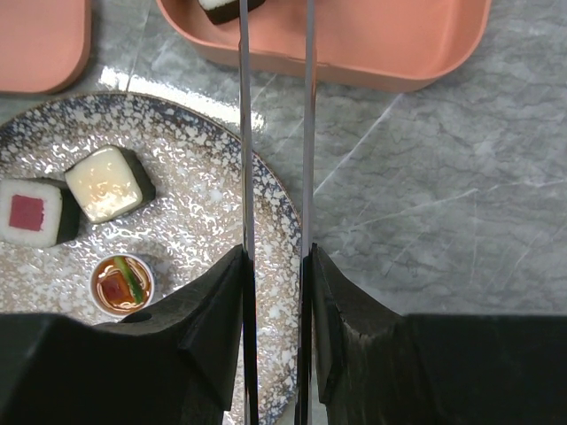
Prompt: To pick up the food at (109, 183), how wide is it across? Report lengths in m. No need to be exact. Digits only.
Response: 0.04

